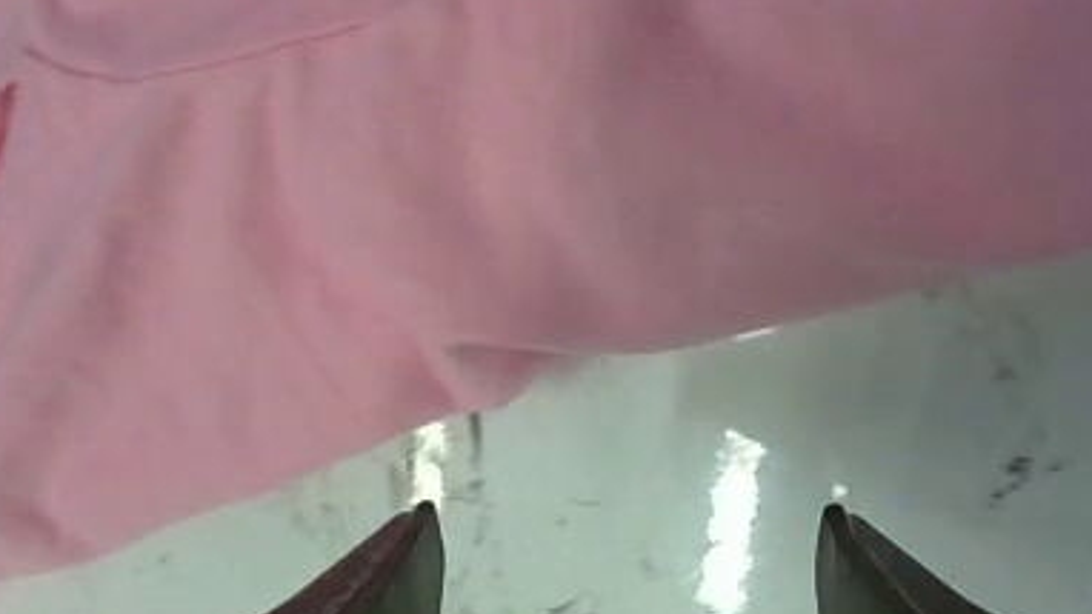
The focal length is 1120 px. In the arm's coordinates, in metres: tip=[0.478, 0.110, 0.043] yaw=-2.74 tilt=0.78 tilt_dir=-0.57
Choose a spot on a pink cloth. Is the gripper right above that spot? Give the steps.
Pink cloth: at (235, 78)
Spot straight below the gripper: (719, 476)
Gap right in the image ≈ -0.097 m
Gap up in the image ≈ 0.062 m
Image right, in the arm's axes = (cos(yaw), sin(yaw)) = (cos(-2.74), sin(-2.74)) = (-0.920, -0.391)
Image up, in the arm's axes = (-sin(yaw), cos(yaw)) = (0.391, -0.920)
Move = gap right × image right + gap up × image up = -0.097 × (-0.920, -0.391) + 0.062 × (0.391, -0.920) = (0.113, -0.019) m
Goal = tip + move = (0.478, 0.110) + (0.113, -0.019) = (0.591, 0.091) m
Length of the move = √(0.113² + (-0.019)²) = 0.115 m
Lined up (within 0.02 m)? 0.115 ≥ 0.02, so no
